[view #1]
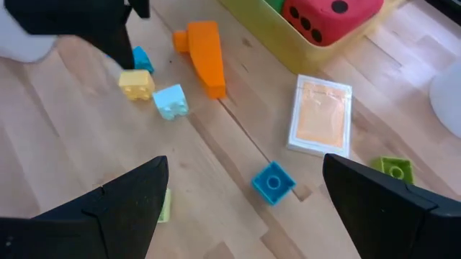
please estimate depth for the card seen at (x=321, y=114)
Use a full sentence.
Measured from the camera, the card seen at (x=321, y=114) is 26 centimeters away.
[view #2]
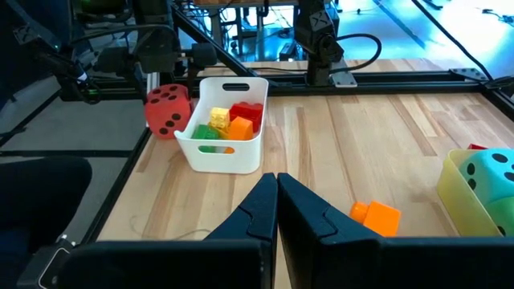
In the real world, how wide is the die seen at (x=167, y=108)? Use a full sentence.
The real width of the die seen at (x=167, y=108) is roughly 8 centimeters.
